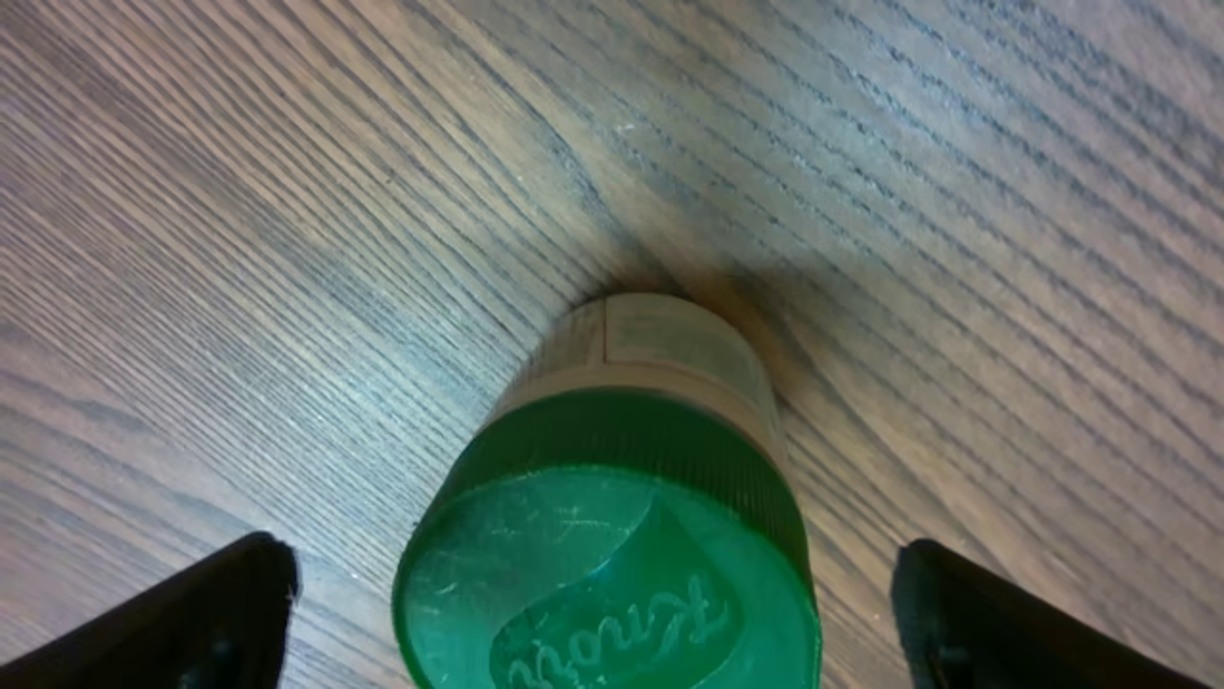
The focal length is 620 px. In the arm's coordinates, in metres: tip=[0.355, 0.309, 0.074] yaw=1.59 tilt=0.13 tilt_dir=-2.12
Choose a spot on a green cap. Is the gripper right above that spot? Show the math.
Green cap: pixel (605, 561)
Where the gripper would land: (604, 569)
Error right in the image ≈ 0.001 m
Error up in the image ≈ 0.009 m
Image right, in the arm's axes = (cos(yaw), sin(yaw)) = (cos(1.59), sin(1.59)) = (-0.019, 1.000)
Image up, in the arm's axes = (-sin(yaw), cos(yaw)) = (-1.000, -0.019)
Move = error right × image right + error up × image up = 0.001 × (-0.019, 1.000) + 0.009 × (-1.000, -0.019) = (-0.009, 0.001) m
New position = tip + move = (0.355, 0.309) + (-0.009, 0.001) = (0.346, 0.310) m
Length of the move = √((-0.009)² + 0.001²) = 0.009 m
Lined up (within 0.02 m)? 0.009 < 0.02, so yes
